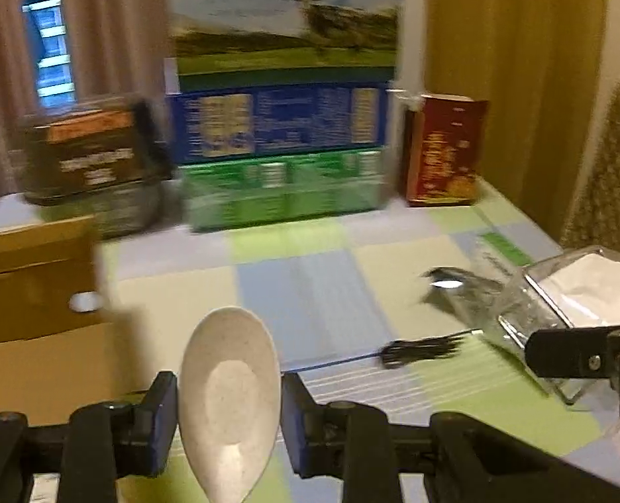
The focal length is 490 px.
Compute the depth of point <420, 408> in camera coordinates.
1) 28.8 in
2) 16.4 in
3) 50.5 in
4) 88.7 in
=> 2
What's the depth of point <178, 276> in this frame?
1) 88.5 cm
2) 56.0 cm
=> 2
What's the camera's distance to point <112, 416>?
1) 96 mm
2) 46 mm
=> 1
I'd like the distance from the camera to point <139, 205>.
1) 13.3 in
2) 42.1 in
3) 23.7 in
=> 3
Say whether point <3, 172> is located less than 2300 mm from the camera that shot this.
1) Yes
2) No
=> 1
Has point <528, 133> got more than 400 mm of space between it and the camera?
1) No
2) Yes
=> 2
